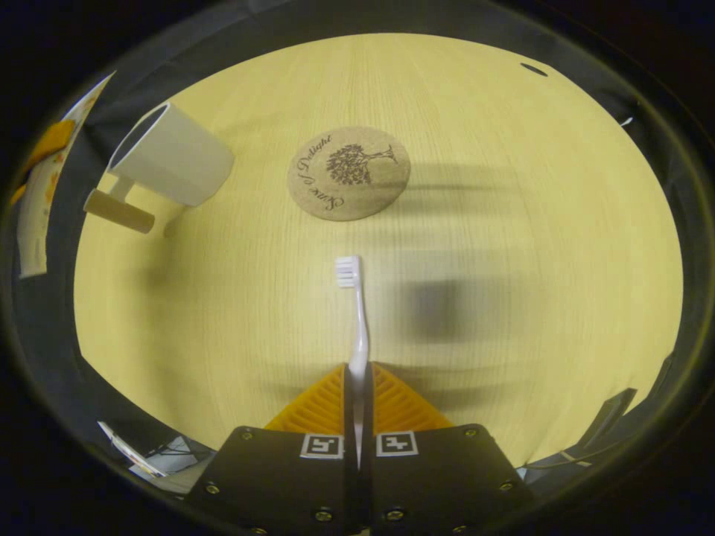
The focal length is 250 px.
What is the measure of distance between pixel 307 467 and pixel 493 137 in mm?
278

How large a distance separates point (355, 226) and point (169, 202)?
0.25 metres

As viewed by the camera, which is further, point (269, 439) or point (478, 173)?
point (478, 173)

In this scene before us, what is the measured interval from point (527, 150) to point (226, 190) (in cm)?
29.1

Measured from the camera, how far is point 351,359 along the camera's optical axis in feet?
0.51

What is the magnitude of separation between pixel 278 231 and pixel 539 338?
0.734 ft

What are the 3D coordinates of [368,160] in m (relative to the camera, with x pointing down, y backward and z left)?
(-0.101, -0.185, -0.009)

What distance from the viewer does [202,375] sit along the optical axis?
0.587ft

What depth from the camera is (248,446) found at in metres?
0.06

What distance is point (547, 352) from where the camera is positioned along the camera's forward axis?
0.13m

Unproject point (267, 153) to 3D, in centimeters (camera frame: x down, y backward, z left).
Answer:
(-13.4, -21.2, 8.8)

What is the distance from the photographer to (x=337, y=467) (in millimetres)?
52

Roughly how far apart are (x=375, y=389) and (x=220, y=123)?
0.40m

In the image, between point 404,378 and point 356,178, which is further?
point 356,178

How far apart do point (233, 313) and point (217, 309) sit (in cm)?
1.9

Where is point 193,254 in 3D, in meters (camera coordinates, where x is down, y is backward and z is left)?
(-0.020, -0.204, 0.162)

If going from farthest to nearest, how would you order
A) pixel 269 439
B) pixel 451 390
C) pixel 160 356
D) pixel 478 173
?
pixel 160 356, pixel 478 173, pixel 451 390, pixel 269 439

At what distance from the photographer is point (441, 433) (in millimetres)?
68

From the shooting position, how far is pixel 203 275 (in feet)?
0.64

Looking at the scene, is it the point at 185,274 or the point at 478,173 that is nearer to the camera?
the point at 478,173

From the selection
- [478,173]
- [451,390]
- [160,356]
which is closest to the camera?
[451,390]

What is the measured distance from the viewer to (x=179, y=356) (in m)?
0.19

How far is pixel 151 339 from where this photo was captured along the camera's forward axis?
0.661 ft
